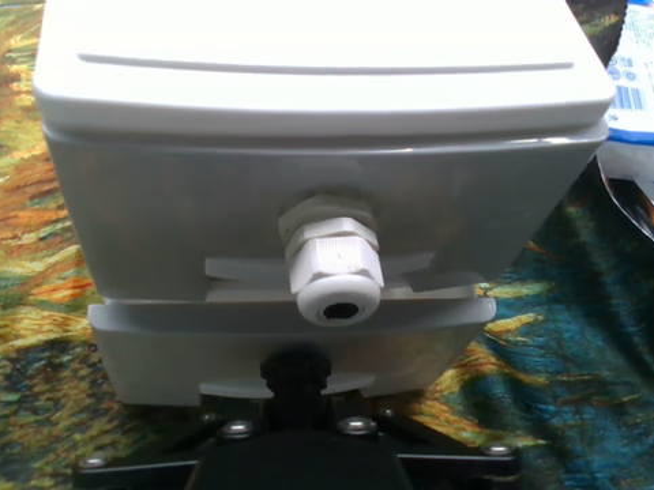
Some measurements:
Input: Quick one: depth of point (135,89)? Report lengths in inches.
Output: Somewhere near 6.3 inches.
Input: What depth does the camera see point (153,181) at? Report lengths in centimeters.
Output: About 17.3 centimeters from the camera.
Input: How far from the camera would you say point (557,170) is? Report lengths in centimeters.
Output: 19.6 centimeters from the camera.
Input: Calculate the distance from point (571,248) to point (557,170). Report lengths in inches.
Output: ~9.0 inches
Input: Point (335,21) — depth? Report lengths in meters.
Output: I'd estimate 0.184 meters.
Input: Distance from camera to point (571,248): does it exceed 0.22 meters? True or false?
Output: True
